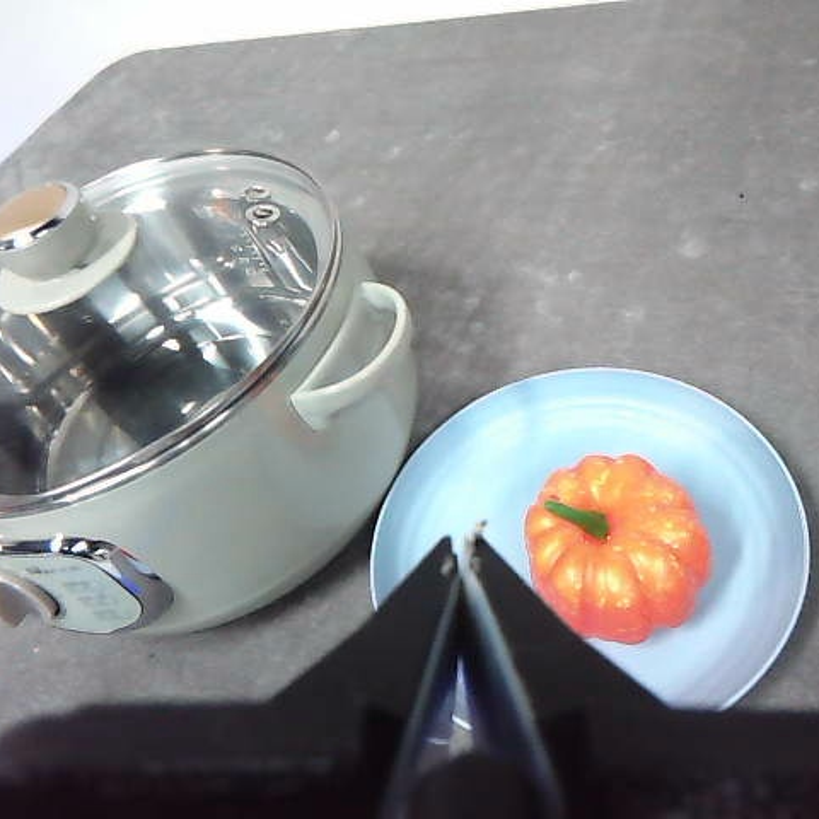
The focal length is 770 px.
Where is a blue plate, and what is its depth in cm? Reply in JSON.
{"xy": [736, 456], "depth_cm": 37.2}
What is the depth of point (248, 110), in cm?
78.3
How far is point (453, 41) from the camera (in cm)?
75.7
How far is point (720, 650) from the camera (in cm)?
32.6
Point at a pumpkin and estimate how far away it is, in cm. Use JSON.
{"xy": [620, 545], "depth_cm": 31.2}
